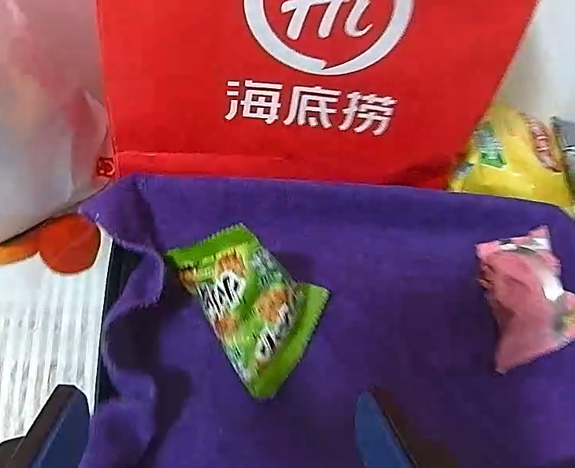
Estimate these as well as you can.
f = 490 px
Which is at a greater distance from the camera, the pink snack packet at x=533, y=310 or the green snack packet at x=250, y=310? The pink snack packet
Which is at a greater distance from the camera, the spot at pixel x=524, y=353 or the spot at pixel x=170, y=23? The spot at pixel x=524, y=353
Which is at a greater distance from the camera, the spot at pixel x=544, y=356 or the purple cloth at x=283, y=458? The spot at pixel x=544, y=356
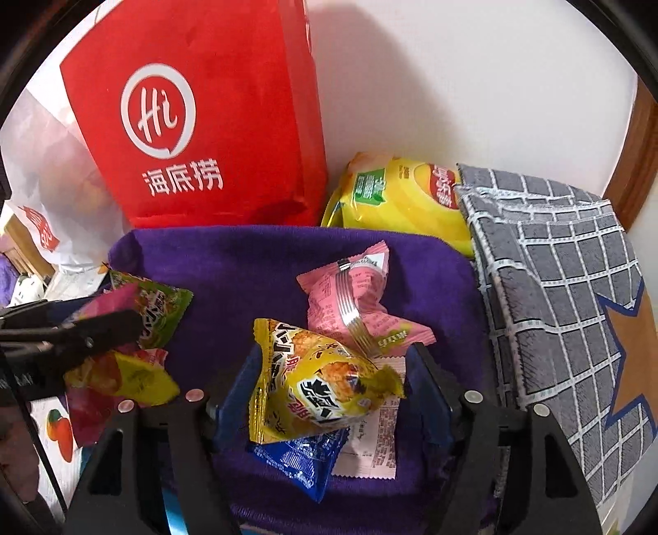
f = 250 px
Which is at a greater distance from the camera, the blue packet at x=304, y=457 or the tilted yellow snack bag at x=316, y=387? The blue packet
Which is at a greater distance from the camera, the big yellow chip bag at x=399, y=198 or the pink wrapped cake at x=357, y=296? The big yellow chip bag
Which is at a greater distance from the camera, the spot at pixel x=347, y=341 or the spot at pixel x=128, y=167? The spot at pixel x=128, y=167
